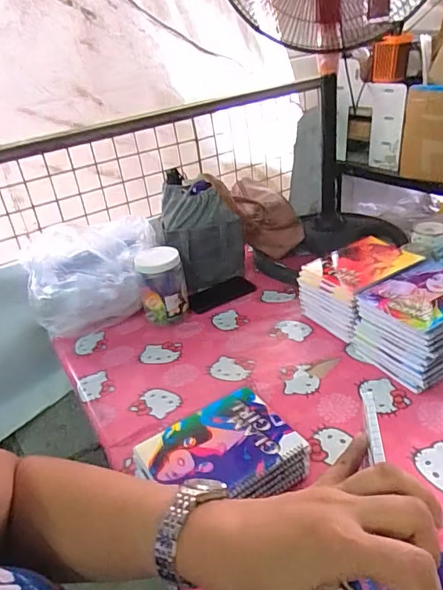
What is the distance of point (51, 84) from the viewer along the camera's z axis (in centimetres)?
114.1

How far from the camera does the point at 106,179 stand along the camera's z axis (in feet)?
3.624

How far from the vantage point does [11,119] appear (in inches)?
42.20

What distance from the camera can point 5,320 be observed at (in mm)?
1039

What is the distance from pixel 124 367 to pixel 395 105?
36.83 inches

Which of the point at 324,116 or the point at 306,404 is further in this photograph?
the point at 324,116

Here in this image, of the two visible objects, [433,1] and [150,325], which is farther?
[433,1]

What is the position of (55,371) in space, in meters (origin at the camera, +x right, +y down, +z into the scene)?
(-0.391, 0.180, 1.090)

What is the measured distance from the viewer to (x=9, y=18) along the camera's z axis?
1.100 m

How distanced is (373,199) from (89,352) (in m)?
1.104

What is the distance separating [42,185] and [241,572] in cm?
95.9

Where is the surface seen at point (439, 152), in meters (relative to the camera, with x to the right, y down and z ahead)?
(0.506, -0.330, 1.072)

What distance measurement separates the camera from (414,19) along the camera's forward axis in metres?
1.267

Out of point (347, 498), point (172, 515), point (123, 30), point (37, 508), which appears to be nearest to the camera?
point (347, 498)

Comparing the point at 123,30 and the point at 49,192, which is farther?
the point at 123,30

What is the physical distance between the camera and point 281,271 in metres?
1.150

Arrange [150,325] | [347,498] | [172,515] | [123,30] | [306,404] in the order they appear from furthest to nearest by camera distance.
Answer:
[123,30] > [150,325] > [306,404] > [172,515] > [347,498]

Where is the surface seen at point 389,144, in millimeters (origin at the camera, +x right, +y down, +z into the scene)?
(438, -393, 1204)

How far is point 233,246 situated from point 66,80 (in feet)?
1.932

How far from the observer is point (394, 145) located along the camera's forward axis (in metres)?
1.198

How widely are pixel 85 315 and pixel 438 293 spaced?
69.1 cm

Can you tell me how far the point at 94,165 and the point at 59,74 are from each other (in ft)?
0.915

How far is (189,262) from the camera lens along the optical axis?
3.565ft
